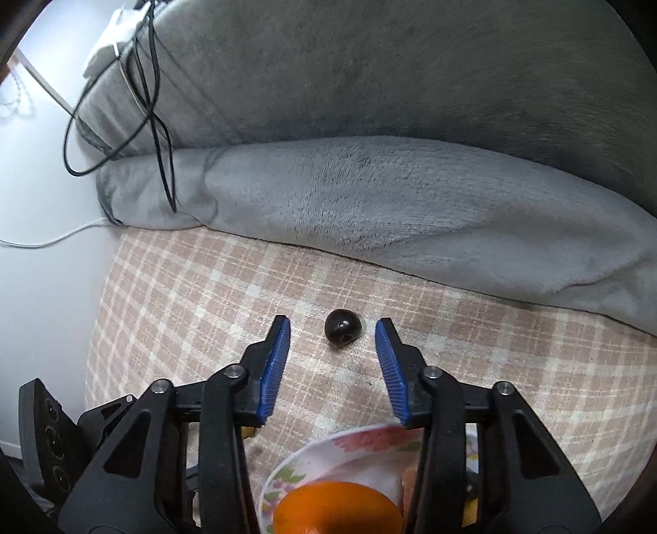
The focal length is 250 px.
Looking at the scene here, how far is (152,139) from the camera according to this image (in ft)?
0.650

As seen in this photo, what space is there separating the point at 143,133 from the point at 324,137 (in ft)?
0.683

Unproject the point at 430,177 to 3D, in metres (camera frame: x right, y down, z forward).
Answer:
(0.053, -0.043, 0.121)

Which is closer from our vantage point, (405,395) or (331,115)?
(405,395)

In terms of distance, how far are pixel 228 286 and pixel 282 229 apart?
7.7 cm

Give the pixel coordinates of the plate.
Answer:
(329, 450)

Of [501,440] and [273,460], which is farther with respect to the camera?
[273,460]

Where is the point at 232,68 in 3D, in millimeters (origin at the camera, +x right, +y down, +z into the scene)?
(-59, -113, 110)

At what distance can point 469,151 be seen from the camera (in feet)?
0.358

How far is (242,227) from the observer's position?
0.644ft

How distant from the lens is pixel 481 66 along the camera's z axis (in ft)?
0.236

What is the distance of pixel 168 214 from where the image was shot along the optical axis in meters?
0.230

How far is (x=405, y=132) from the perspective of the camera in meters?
0.129

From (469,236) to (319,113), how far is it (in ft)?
0.378

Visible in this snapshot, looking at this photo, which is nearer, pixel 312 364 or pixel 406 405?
pixel 406 405

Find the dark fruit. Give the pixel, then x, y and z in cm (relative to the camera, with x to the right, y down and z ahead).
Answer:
[344,327], at (0.8, 4.2, 14.9)

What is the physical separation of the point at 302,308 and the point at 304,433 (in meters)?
0.094

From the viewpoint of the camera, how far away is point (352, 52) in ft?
0.295

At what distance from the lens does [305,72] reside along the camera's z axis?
108mm
